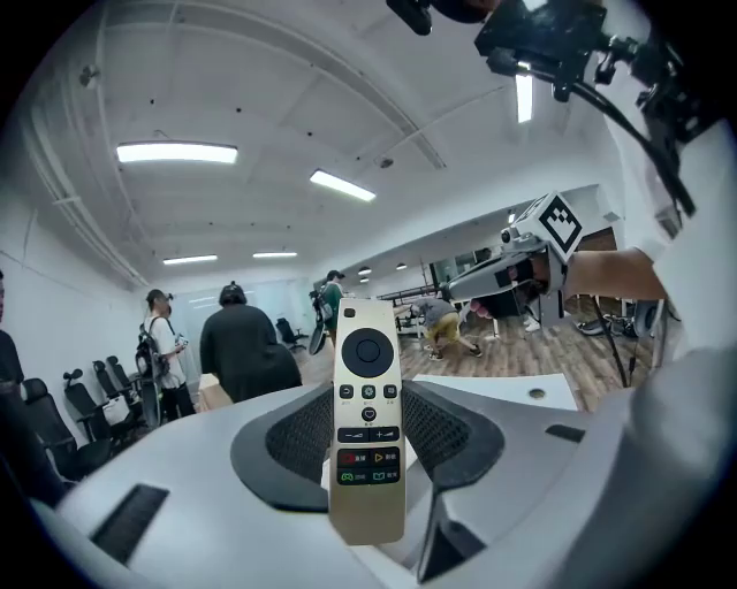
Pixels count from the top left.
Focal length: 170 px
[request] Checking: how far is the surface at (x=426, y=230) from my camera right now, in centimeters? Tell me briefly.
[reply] The camera is separated from the surface at (x=426, y=230) by 337.9 centimeters.
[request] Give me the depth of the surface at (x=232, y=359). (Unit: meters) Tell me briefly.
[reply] Seen from the camera, the surface at (x=232, y=359) lies at a depth of 0.855 meters.
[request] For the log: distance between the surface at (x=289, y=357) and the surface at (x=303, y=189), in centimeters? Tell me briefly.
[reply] Between the surface at (x=289, y=357) and the surface at (x=303, y=189), the distance is 352.1 centimeters.
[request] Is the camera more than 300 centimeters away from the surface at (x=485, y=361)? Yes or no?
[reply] no
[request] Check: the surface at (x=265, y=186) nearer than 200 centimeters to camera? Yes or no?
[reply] no
